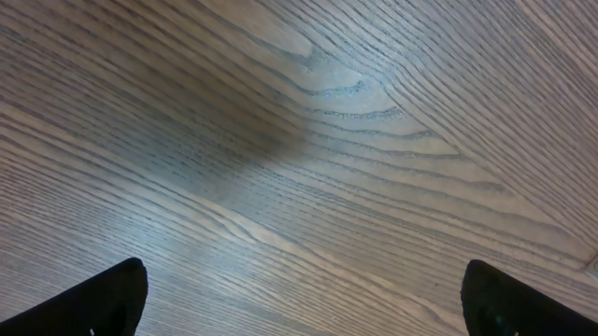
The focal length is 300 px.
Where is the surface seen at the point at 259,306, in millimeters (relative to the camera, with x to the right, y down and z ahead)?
(-35, 116, 255)

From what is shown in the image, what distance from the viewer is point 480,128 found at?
21.9 centimetres

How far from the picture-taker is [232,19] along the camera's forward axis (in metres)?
0.172

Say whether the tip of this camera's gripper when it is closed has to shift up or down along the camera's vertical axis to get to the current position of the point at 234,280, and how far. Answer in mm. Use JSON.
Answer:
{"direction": "down", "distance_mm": 55}

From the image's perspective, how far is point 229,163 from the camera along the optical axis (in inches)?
8.04

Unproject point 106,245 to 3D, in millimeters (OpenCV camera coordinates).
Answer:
(-139, 54, 214)

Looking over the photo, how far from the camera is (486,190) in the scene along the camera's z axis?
0.241 meters

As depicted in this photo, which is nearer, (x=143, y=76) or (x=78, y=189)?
(x=143, y=76)

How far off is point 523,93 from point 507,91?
0.013m

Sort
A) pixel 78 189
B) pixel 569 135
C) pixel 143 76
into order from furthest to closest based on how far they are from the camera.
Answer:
pixel 569 135
pixel 78 189
pixel 143 76

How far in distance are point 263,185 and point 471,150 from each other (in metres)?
0.155

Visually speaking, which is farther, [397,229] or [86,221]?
[397,229]

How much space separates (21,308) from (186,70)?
0.722 ft

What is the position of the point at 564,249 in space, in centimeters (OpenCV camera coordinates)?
(24.4, 7.5, 27.7)

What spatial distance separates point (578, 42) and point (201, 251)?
0.993 ft

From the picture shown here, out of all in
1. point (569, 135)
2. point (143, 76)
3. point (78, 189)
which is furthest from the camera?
point (569, 135)

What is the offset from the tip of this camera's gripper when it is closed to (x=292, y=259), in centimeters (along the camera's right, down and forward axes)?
(-0.5, 3.8, 14.5)

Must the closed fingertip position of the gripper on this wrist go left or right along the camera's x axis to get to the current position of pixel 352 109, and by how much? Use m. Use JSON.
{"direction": "right", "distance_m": 0.036}

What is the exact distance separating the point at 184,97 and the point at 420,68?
0.151 metres

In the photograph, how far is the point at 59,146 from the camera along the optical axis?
0.185 m

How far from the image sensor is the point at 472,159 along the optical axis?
0.228 m

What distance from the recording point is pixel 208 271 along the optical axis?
234 mm

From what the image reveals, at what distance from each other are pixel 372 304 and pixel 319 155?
0.153 meters

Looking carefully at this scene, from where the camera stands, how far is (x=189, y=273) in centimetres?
23.3

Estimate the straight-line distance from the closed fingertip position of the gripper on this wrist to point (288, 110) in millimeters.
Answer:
124

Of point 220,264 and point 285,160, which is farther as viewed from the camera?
point 220,264

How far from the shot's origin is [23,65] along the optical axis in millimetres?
167
